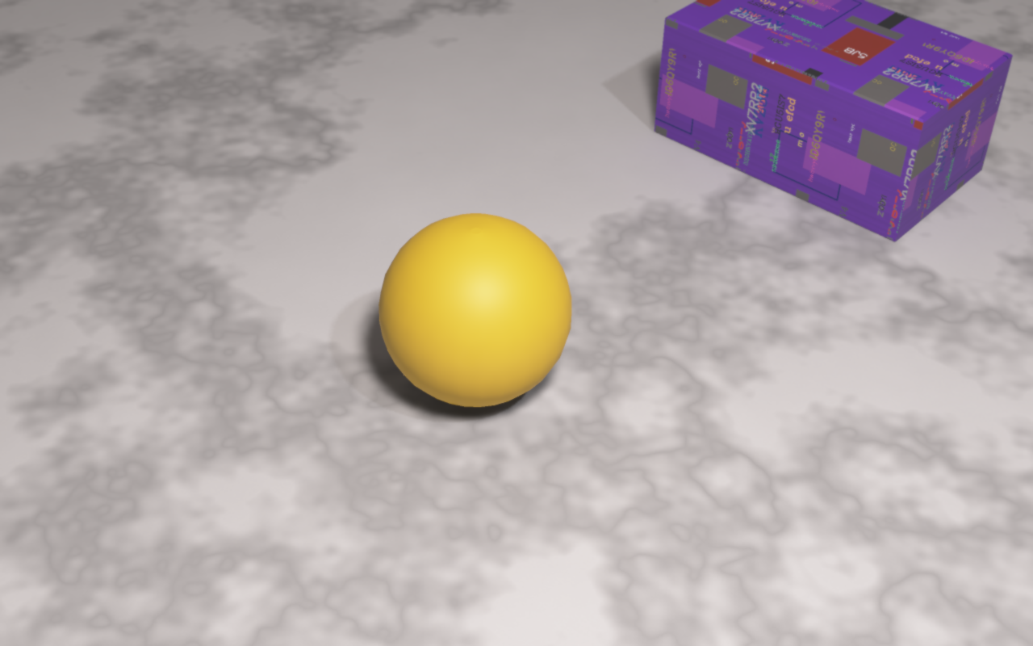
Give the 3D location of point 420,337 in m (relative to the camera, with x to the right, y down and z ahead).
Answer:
(-0.031, 0.005, 0.464)

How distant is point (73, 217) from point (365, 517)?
0.698ft

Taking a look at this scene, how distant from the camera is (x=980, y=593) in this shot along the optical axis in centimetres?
44.1

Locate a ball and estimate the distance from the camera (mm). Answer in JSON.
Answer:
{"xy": [475, 309], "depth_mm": 458}

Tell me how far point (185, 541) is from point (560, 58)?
34.5 cm

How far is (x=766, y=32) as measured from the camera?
1.976 ft

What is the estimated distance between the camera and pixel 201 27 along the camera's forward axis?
2.356ft

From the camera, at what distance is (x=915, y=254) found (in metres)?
0.58

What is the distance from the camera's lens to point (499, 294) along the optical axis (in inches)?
18.08

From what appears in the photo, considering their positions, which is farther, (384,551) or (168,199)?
(168,199)

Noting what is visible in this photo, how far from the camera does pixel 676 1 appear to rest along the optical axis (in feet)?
2.47

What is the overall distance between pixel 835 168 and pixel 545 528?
0.22m

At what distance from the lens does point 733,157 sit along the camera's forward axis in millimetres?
623

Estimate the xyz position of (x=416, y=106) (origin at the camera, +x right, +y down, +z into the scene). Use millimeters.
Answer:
(-47, -101, 662)

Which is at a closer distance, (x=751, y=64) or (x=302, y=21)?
(x=751, y=64)

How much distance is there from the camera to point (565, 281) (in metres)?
0.48

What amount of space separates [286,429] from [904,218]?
26.6 centimetres

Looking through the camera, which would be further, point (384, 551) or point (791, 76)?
point (791, 76)
